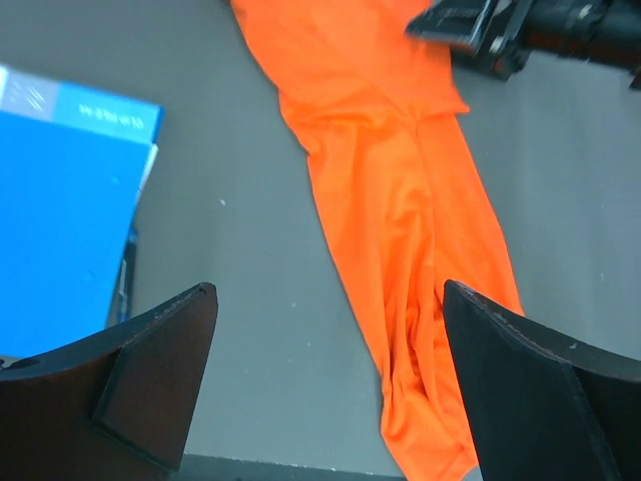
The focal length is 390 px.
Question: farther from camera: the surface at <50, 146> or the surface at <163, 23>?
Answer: surface at <163, 23>

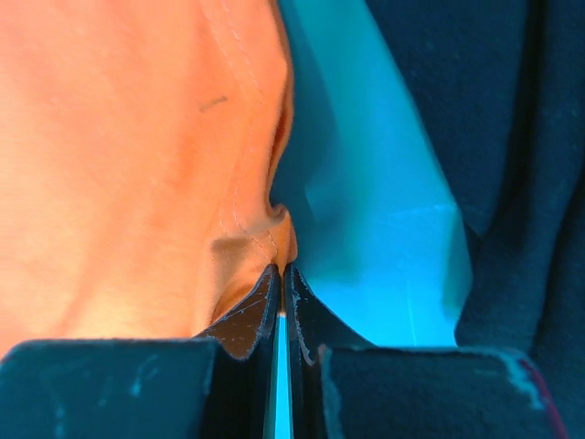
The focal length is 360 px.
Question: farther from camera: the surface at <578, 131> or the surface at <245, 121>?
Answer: surface at <245, 121>

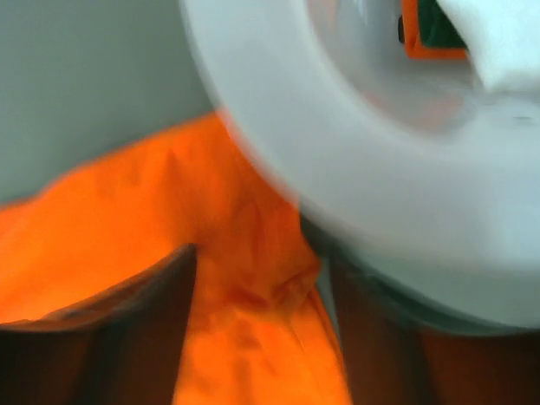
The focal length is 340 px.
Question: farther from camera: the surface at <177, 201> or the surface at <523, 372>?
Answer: surface at <177, 201>

